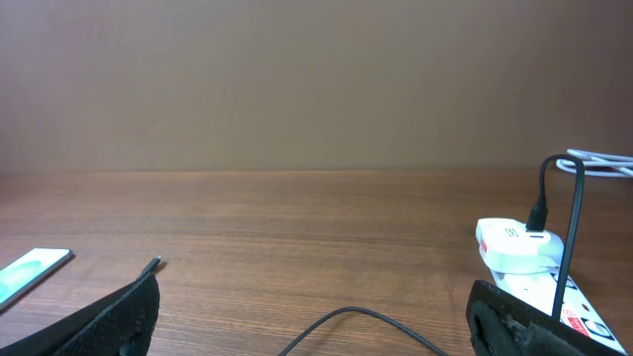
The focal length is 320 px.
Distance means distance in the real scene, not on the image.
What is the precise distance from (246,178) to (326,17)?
1.075 ft

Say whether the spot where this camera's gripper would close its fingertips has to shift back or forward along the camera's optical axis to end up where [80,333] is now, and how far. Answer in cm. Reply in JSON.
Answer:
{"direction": "back", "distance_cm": 3.1}

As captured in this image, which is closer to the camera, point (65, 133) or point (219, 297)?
point (219, 297)

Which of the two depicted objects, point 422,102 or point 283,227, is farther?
point 422,102

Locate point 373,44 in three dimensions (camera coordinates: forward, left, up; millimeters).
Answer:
(538, -101, 224)

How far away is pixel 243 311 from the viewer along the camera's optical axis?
0.331 metres

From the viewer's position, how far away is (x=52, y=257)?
1.421 ft

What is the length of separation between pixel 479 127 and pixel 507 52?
12.5cm

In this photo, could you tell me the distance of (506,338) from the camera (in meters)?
0.077

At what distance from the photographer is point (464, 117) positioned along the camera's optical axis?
1.847ft

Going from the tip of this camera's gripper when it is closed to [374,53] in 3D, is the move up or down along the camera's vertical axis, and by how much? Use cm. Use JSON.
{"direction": "up", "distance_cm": 24.4}

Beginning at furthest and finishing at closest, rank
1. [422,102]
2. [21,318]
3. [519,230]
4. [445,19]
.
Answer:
1. [422,102]
2. [445,19]
3. [21,318]
4. [519,230]

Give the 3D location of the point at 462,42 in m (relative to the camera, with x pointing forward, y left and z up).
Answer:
(0.515, -0.241, 0.219)

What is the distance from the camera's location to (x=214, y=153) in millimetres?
676

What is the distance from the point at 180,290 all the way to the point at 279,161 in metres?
0.344

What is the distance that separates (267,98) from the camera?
607mm

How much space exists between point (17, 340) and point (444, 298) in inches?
17.09

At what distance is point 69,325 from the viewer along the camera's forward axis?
0.064 metres

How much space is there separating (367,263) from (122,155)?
616 millimetres

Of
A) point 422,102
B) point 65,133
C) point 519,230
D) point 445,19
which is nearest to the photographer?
point 519,230

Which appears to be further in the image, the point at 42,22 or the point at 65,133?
the point at 65,133

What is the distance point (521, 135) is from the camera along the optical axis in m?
0.559

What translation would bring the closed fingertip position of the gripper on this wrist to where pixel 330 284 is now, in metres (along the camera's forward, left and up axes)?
(0.263, -0.020, -0.085)

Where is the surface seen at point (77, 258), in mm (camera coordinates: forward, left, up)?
(441, 327, -113)

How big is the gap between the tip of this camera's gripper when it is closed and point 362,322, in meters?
0.243

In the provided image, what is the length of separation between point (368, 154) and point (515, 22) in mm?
314

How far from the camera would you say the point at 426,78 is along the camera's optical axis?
1.794ft
